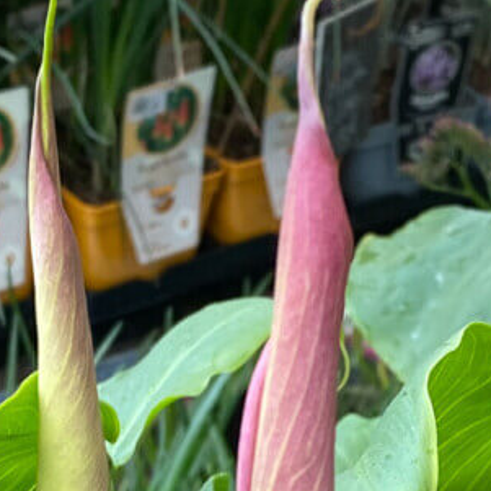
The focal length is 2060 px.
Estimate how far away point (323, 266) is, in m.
0.360
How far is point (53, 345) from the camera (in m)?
0.485
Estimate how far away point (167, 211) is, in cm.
132.1
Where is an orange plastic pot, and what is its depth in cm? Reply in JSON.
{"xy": [118, 242], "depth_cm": 133.2}
